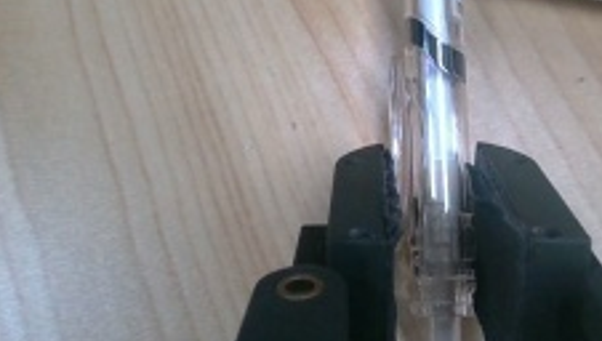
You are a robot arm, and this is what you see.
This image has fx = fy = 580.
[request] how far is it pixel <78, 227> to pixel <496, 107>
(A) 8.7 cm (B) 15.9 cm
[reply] A
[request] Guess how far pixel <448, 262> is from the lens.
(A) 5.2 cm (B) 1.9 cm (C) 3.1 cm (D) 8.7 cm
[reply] D
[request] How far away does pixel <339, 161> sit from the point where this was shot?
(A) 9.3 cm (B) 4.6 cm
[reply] A
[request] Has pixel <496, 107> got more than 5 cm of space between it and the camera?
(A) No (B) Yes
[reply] B
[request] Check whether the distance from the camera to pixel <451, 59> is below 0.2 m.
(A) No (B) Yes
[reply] B
